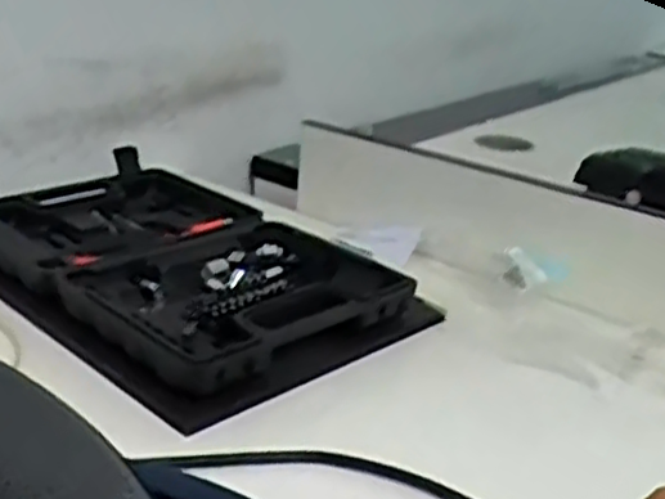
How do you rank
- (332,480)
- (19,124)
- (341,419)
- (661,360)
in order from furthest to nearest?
(19,124) → (341,419) → (661,360) → (332,480)

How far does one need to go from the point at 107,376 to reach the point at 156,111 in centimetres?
42.4

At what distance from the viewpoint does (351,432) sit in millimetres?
706

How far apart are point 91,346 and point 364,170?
0.351m

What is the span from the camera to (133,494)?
0.288 m

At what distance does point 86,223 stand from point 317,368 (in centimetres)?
27.8

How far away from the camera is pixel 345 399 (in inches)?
27.62

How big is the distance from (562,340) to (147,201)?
395 mm

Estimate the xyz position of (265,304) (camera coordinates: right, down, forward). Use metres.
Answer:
(-0.046, 0.037, 0.589)

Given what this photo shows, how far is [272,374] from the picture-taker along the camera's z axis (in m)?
0.555

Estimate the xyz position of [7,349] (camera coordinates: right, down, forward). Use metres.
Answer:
(-0.223, 0.068, 0.591)

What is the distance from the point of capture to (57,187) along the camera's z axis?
0.831m

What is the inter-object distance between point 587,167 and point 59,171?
50.5cm

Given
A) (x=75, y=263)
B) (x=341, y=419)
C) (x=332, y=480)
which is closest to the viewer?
(x=332, y=480)

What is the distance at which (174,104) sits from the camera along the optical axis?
94.8cm

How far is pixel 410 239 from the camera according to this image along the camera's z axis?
2.652ft

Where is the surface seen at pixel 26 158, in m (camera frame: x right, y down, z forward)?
(-0.289, -0.086, 0.816)

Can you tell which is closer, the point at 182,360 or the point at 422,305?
the point at 182,360

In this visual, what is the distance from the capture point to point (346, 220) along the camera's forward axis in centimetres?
86.2

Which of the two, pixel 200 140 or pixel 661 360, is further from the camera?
pixel 200 140

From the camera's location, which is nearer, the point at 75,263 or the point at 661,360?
the point at 661,360

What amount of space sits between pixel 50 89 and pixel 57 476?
0.643 meters

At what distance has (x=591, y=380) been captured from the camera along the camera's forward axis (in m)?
0.624
